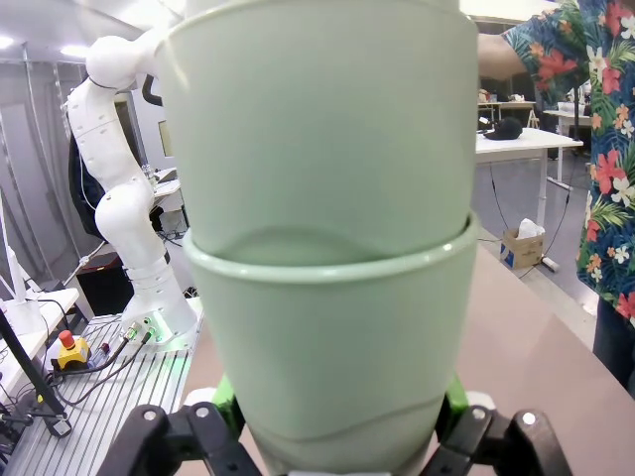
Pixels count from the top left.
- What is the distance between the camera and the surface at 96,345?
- The surface at 96,345 sits about 838 mm away.
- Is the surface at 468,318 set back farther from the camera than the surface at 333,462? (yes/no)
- yes
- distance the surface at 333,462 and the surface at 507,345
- Around 474 mm.
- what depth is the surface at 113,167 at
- I'd say 684 mm.
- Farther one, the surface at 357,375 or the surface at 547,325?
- The surface at 547,325 is further away.
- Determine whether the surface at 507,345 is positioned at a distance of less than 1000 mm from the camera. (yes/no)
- yes
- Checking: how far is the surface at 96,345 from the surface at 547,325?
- Approximately 1055 mm.
